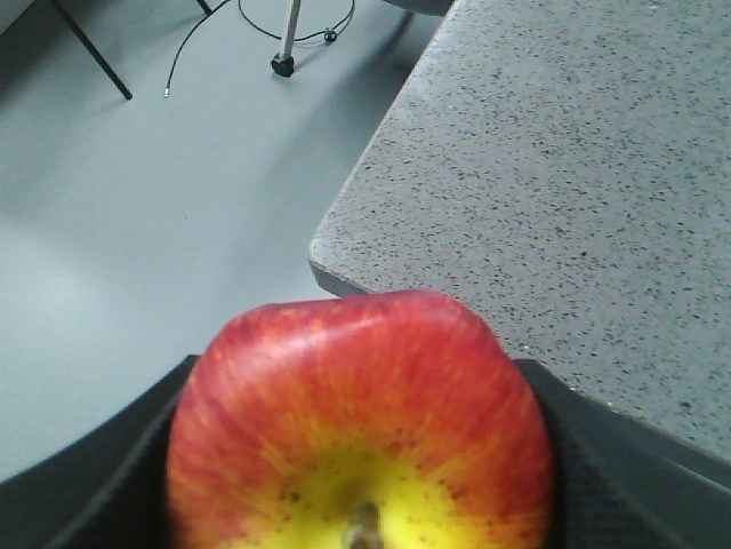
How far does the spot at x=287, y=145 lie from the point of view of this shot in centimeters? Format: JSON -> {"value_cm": 138.9}
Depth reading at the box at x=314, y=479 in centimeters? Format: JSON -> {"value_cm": null}
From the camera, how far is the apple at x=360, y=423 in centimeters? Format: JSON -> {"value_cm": 8.5}
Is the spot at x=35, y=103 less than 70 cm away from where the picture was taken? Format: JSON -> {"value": false}
